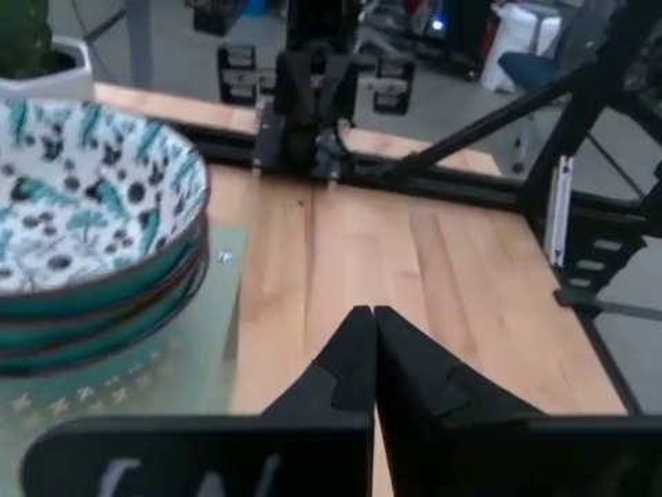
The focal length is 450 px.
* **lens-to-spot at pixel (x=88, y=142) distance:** 0.210 m
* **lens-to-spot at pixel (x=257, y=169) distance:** 0.624 m
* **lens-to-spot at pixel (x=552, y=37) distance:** 3.156 m
